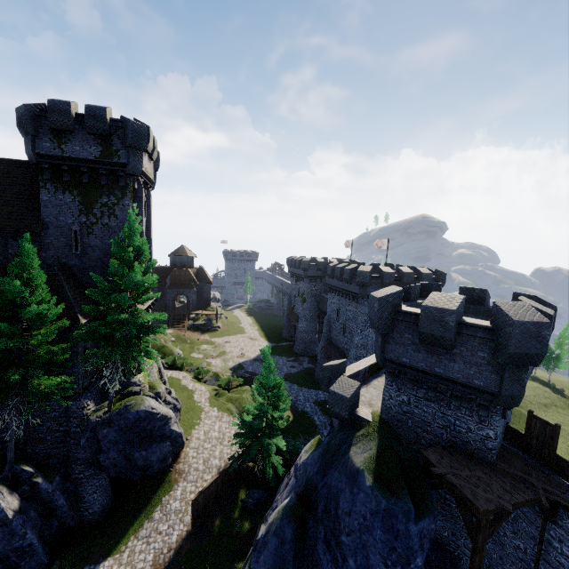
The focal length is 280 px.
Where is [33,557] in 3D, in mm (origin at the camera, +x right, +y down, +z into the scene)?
(-14456, 15735, 16375)

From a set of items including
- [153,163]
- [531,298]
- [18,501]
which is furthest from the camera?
[153,163]

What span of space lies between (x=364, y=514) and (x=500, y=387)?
25.2 feet

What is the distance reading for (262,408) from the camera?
67.9 ft

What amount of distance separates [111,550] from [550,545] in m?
23.0

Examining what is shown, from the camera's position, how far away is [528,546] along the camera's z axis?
11.6 meters

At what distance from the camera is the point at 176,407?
25859mm

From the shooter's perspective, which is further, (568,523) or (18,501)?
(18,501)

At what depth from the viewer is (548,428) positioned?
38.8 ft

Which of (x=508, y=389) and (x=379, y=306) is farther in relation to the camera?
(x=379, y=306)

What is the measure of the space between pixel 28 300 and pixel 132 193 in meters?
10.6

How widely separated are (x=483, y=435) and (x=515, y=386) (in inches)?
107

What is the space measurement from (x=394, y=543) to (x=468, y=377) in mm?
7232

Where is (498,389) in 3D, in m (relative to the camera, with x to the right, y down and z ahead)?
(8.38, 4.13, 11.16)

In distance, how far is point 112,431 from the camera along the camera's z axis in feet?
60.5

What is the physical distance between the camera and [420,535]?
11.2 m

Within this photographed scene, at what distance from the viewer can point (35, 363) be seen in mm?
15727

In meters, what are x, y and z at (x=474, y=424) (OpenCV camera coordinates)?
(8.16, 6.02, 12.23)

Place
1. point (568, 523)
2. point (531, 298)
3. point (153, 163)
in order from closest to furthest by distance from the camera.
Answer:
point (568, 523)
point (531, 298)
point (153, 163)

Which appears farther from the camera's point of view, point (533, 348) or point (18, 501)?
point (18, 501)

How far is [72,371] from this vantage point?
19.9 meters

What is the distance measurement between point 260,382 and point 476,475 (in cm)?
1460

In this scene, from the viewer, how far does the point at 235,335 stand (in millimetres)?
59375
